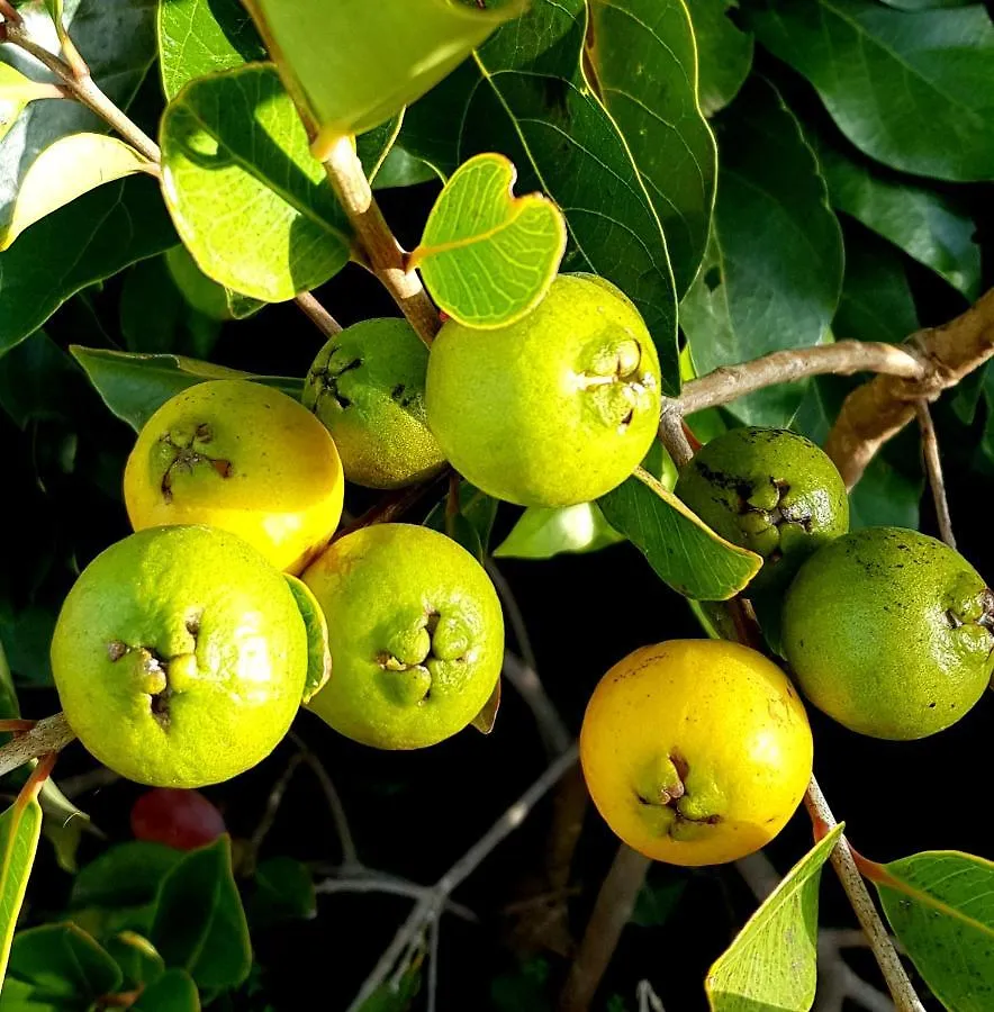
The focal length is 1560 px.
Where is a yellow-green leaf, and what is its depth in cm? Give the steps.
Pixel: (489, 244)
Edge pixels: (482, 327), (496, 154)
Apparent span = √((496 − 482)² + (327 − 154)²) = 174 px
Physical span ≈ 2.1 cm
Distance from the camera = focal length × physical span ÷ apparent span = 1560 × 2.1 ÷ 174 = 18.8 cm
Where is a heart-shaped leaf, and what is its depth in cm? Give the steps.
Pixel: (250, 186)
Edge pixels: (202, 78), (297, 294)
Apparent span = √((297 − 202)² + (294 − 78)²) = 236 px
Physical span ≈ 2.9 cm
Distance from the camera = focal length × physical span ÷ apparent span = 1560 × 2.9 ÷ 236 = 19.2 cm
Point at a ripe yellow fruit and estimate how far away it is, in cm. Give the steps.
Pixel: (695, 750)
Edge pixels: (585, 716), (807, 782)
Apparent span = √((807 − 585)² + (782 − 716)²) = 232 px
Physical span ≈ 3.5 cm
Distance from the camera = focal length × physical span ÷ apparent span = 1560 × 3.5 ÷ 232 = 23.5 cm
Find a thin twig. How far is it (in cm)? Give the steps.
Pixel: (380, 238)
Edge pixels: (333, 146), (430, 344)
Apparent span = √((430 − 333)² + (344 − 146)²) = 220 px
Physical span ≈ 2.9 cm
Distance from the camera = focal length × physical span ÷ apparent span = 1560 × 2.9 ÷ 220 = 20.6 cm
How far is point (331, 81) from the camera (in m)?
0.170
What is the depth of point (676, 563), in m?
0.235
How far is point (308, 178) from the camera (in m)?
0.198
